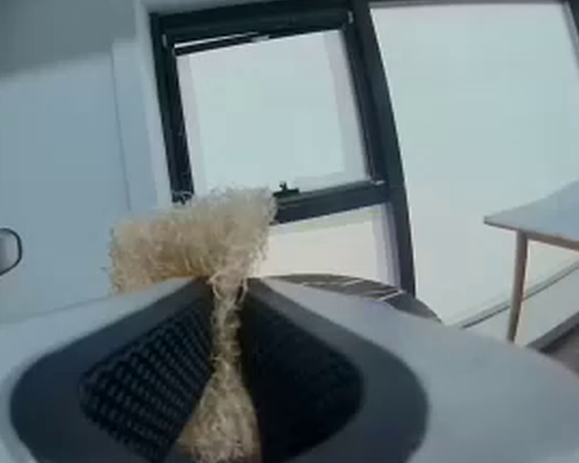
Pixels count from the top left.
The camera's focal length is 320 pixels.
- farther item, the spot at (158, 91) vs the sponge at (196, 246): the spot at (158, 91)
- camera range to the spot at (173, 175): 1.203 m
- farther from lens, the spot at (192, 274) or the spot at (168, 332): the spot at (192, 274)
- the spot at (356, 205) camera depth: 1.429 m
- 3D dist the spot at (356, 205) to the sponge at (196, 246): 1.361 m
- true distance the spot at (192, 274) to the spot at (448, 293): 1.814 m
